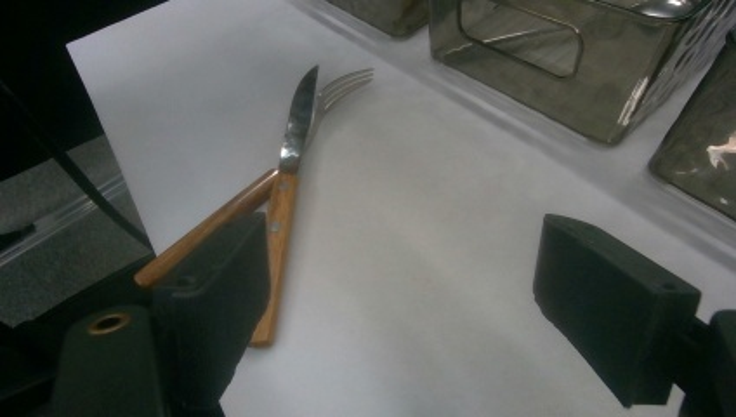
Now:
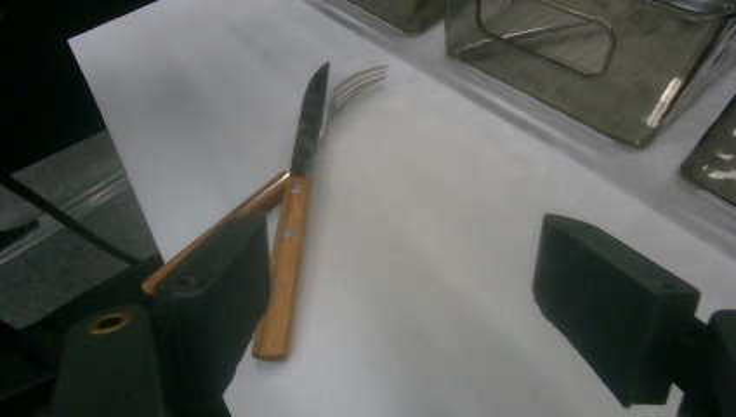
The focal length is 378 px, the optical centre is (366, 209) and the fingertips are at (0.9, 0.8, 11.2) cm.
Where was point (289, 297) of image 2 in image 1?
[275, 288]
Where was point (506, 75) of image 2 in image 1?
[486, 77]
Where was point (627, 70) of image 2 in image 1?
[596, 72]
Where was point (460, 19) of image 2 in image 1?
[443, 25]
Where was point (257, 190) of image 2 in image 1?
[246, 187]
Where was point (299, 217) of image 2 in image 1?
[286, 212]
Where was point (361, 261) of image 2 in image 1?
[347, 253]
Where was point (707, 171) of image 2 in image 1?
[672, 167]
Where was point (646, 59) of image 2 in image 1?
[612, 62]
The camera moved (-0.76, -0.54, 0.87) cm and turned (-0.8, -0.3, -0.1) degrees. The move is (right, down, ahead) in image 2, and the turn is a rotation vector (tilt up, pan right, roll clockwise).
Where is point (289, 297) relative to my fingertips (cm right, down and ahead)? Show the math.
Match in image 1: (275, 288)
Lens distortion: small
With the camera's turn undone = (275, 288) rotated by (0.8, 0.3, 0.1) degrees = (277, 282)
Disparity in y = 282 - 297 = -15 px
Pixels from centre = 282 - 209 = 73 px
Depth = (focal length · move down - pixels from centre · move ahead) / disparity = (378 · (-0.54) - 73 · 0.87) / (-15) = (-204.12 - 63.51) / (-15) = -267.63 / (-15) = 17.8 cm
Right of the camera = (x - centre x) · depth / focal length = (289 - 366) · 17.8 / 378 = -3.6 cm
Down from the camera = (y - centre y) · depth / focal length = (297 - 209) · 17.8 / 378 = 4.1 cm
Offset = (right, down, depth) - fingertips = (-3.6, 4.1, 17.8) - (0.9, 0.8, 11.2) = (-4.5, 3.3, 6.6) cm
Is that point where the fingertips would close? no
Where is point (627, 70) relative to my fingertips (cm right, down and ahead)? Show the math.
Match in image 1: (596, 72)
Lens distortion: small
With the camera's turn undone = (596, 72) rotated by (0.8, 0.3, 0.1) degrees = (600, 66)
Disparity in x = 600 - 627 = -27 px
Pixels from centre = 600 - 366 = 234 px
Depth = (focal length · move right - pixels from centre · move ahead) / disparity = (378 · (-0.76) - 234 · 0.87) / (-27) = (-287.28 - 203.58) / (-27) = -490.86 / (-27) = 18.2 cm
Right of the camera ≈ 12.7 cm
Down from the camera ≈ -6.8 cm
Offset = (right, down, depth) - fingertips = (12.7, -6.8, 18.2) - (0.9, 0.8, 11.2) = (11.8, -7.6, 7.0) cm
Is that point where the fingertips would close? no
